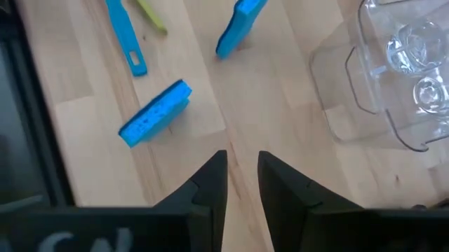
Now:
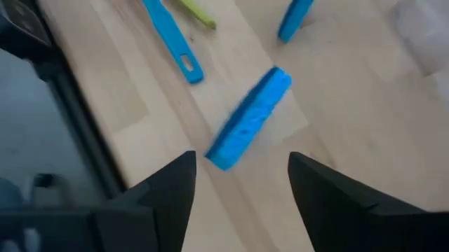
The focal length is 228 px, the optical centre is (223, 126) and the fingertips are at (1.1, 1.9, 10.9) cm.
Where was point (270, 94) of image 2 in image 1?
[172, 99]
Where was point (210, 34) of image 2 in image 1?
[161, 37]
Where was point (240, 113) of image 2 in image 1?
[148, 107]
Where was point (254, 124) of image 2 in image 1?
[154, 117]
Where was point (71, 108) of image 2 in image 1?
[19, 73]
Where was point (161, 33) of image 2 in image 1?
[115, 29]
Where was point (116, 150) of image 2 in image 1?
[56, 119]
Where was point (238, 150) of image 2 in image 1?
[139, 133]
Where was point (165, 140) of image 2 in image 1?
[102, 117]
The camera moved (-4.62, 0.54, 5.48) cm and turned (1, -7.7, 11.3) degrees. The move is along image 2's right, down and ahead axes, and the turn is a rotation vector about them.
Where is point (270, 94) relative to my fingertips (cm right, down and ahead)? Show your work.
Match in image 1: (172, 99)
Lens distortion: small
Without the rotation = (172, 99) rotated by (-1, 7.7, -11.3) degrees = (200, 111)
Disparity in x = 200 − 270 = -70 px
Pixels from centre = 200 − 223 = -23 px
Depth = (focal length × move right − pixels from centre × move ahead) ÷ disparity = (228 × (-4.62) − (-23) × 5.48) ÷ (-70) = (-1053.36 − (-126.04)) ÷ (-70) = -927.32 ÷ (-70) = 13.2 cm
Right of the camera = (x − centre x) × depth ÷ focal length = (270 − 223) × 13.2 ÷ 228 = 2.7 cm
Down from the camera = (y − centre y) × depth ÷ focal length = (94 − 126) × 13.2 ÷ 228 = -1.9 cm
From the fingertips = (right, down, depth) − fingertips = (2.7, -1.9, 13.2) − (1.1, 1.9, 10.9) = (1.6, -3.8, 2.3) cm
Between the fingers? no
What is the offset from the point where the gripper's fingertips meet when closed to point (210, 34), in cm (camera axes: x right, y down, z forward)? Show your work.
Match in image 1: (161, 37)
Lens distortion: small
Without the rotation = (161, 37) rotated by (-1, 7.7, -11.3) degrees = (178, 55)
Disparity in x = 178 − 210 = -32 px
Pixels from centre = 178 − 223 = -45 px
Depth = (focal length × move right − pixels from centre × move ahead) ÷ disparity = (228 × (-4.62) − (-45) × 5.48) ÷ (-32) = (-1053.36 − (-246.6)) ÷ (-32) = -806.76 ÷ (-32) = 25.2 cm
Right of the camera = (x − centre x) × depth ÷ focal length = (210 − 223) × 25.2 ÷ 228 = -1.4 cm
Down from the camera = (y − centre y) × depth ÷ focal length = (34 − 126) × 25.2 ÷ 228 = -10.2 cm
From the fingertips = (right, down, depth) − fingertips = (-1.4, -10.2, 25.2) − (1.1, 1.9, 10.9) = (-2.5, -12.1, 14.3) cm
Between the fingers? no
